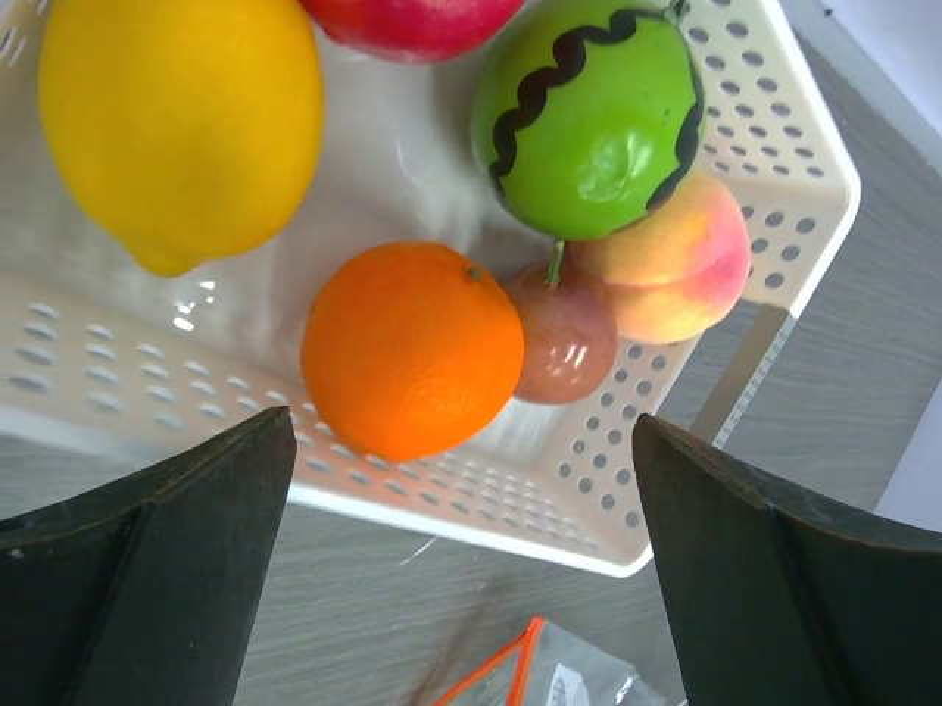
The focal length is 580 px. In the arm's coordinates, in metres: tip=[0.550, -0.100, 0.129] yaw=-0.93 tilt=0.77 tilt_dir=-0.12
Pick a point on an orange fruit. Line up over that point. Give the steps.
Orange fruit: pixel (414, 334)
Going straight down, the gripper lands at: (408, 383)
Gap right in the picture ≈ 0.005 m
Gap up in the picture ≈ 0.014 m
Picture right, in the arm's axes = (cos(yaw), sin(yaw)) = (cos(-0.93), sin(-0.93)) = (0.598, -0.802)
Picture up, in the arm's axes = (-sin(yaw), cos(yaw)) = (0.802, 0.598)
Move = gap right × picture right + gap up × picture up = 0.005 × (0.598, -0.802) + 0.014 × (0.802, 0.598) = (0.014, 0.004) m
New position = tip + move = (0.550, -0.100) + (0.014, 0.004) = (0.564, -0.096) m
Distance to move = √(0.014² + 0.004²) = 0.015 m
Lined up before moving (within 0.02 m)? 0.015 < 0.02, so yes
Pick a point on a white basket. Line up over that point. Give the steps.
White basket: pixel (103, 375)
Going straight down, the gripper lands at: (408, 383)
Gap right in the picture ≈ -0.075 m
Gap up in the picture ≈ 0.011 m
Picture right, in the arm's axes = (cos(yaw), sin(yaw)) = (cos(-0.93), sin(-0.93)) = (0.598, -0.802)
Picture up, in the arm's axes = (-sin(yaw), cos(yaw)) = (0.802, 0.598)
Move = gap right × picture right + gap up × picture up = -0.075 × (0.598, -0.802) + 0.011 × (0.802, 0.598) = (-0.036, 0.067) m
New position = tip + move = (0.550, -0.100) + (-0.036, 0.067) = (0.514, -0.033) m
Distance to move = √((-0.036)² + 0.067²) = 0.076 m
Lined up before moving (within 0.02 m)? 0.076 ≥ 0.02, so no
